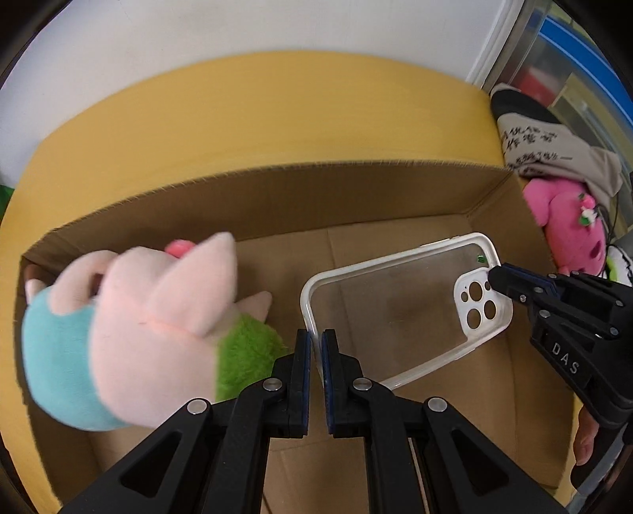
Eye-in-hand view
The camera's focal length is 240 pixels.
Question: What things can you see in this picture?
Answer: Cardboard box, plush toy, clear phone case, black grippers, yellow surface, grey cloth item, bright pink plush, part of a hand

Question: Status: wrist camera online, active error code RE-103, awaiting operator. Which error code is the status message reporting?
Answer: The status message reports error code RE-103.

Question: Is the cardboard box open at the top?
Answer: Yes, the box is open and you can see inside it.

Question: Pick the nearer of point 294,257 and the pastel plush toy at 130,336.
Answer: I'd say the pastel plush toy at 130,336.

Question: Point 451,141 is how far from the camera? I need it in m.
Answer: The depth is 0.294 m.

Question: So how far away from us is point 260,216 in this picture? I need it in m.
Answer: Close to 0.164 m.

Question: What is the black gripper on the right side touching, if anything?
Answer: The corner of a clear phone case

